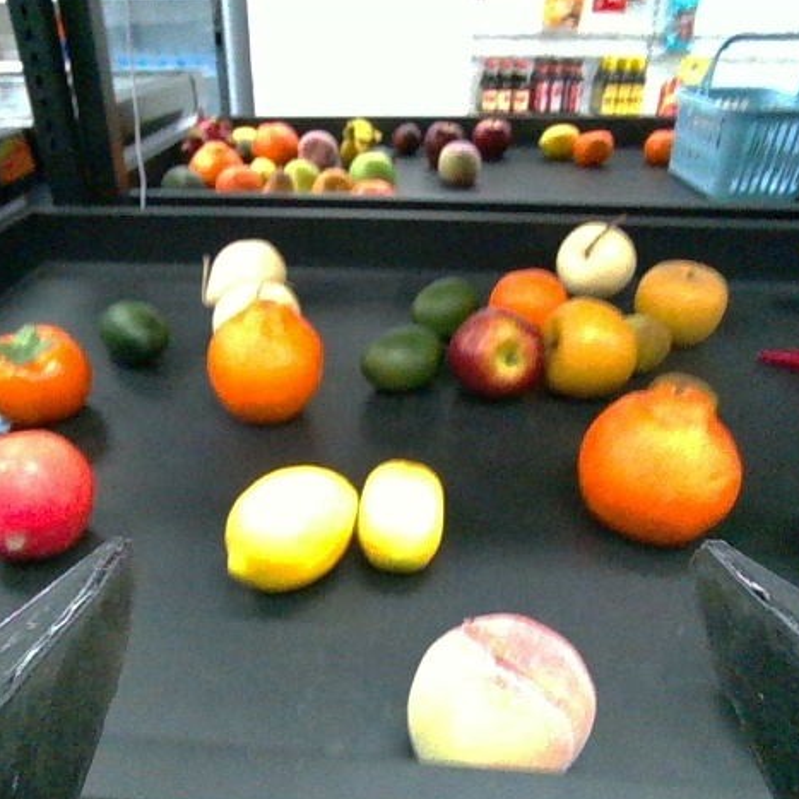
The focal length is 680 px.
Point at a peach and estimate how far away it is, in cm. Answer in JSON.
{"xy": [503, 695], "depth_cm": 28.1}
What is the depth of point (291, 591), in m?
0.427
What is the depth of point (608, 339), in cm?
60.6
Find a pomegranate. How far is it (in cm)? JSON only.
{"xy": [24, 493], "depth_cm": 41.4}
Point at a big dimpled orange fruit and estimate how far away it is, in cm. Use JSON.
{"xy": [659, 466], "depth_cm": 42.4}
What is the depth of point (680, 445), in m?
0.423
